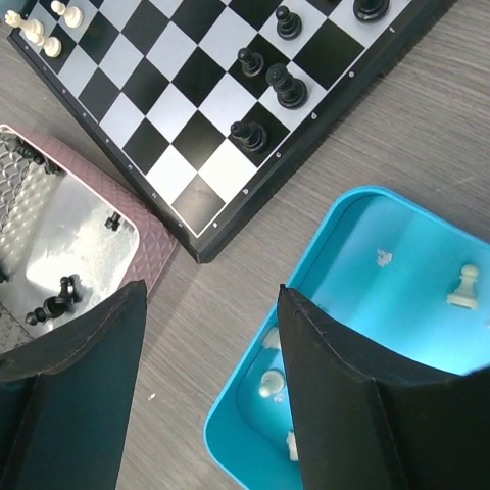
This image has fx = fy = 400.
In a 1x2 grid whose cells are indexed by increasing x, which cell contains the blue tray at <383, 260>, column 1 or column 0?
column 1
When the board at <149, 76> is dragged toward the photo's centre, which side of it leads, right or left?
right
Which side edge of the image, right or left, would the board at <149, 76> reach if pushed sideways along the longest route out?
right
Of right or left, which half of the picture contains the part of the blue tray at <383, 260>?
right
